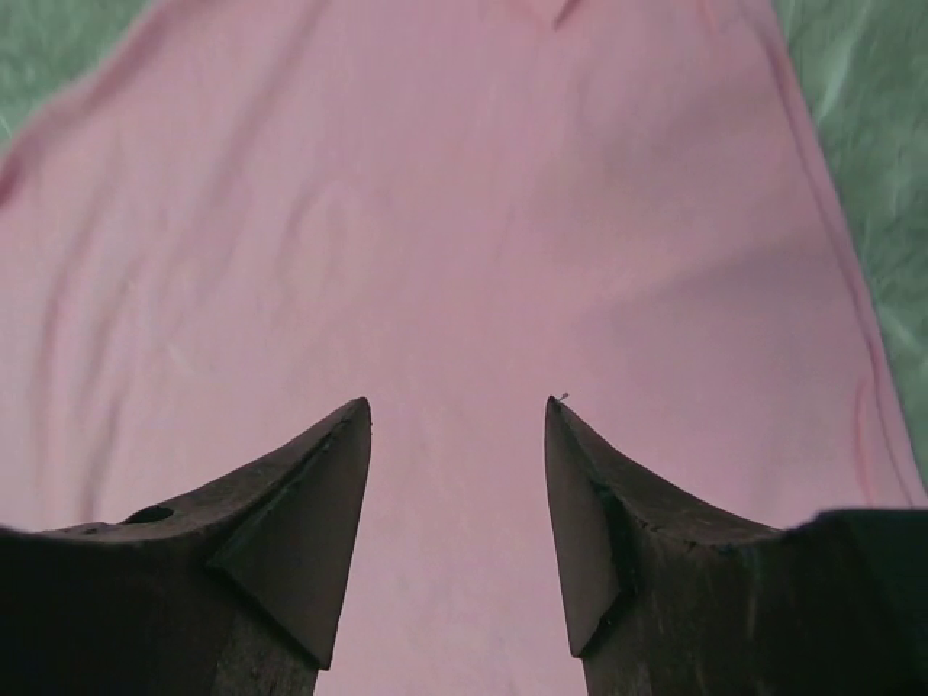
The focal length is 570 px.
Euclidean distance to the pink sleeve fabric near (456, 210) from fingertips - 12.5 centimeters.
